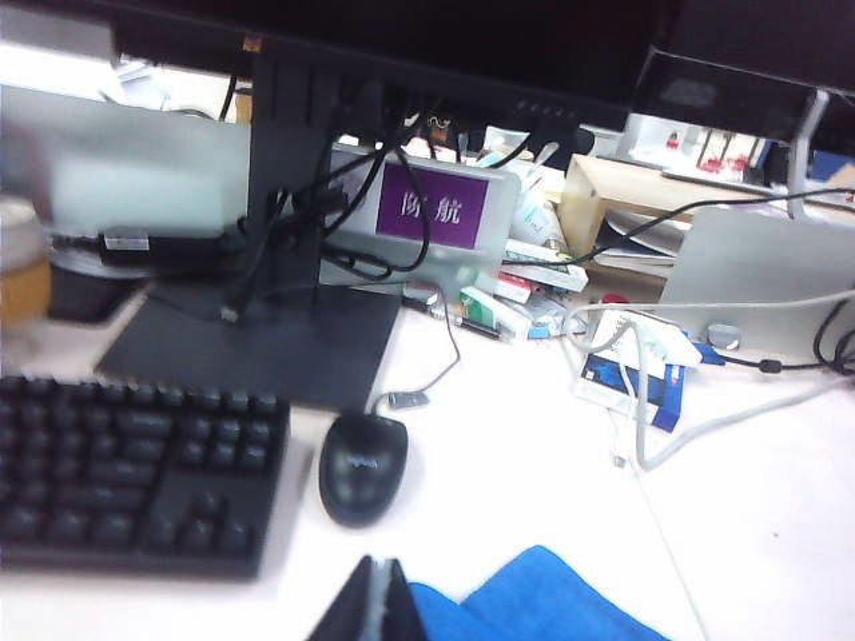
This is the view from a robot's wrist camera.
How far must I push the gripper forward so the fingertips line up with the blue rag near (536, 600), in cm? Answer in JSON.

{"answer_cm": 18.2}

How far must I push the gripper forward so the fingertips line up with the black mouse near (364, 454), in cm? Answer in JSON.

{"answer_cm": 26.1}

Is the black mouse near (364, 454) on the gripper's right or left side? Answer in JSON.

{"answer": "left"}

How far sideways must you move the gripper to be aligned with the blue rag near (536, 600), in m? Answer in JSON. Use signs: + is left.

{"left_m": -0.067}

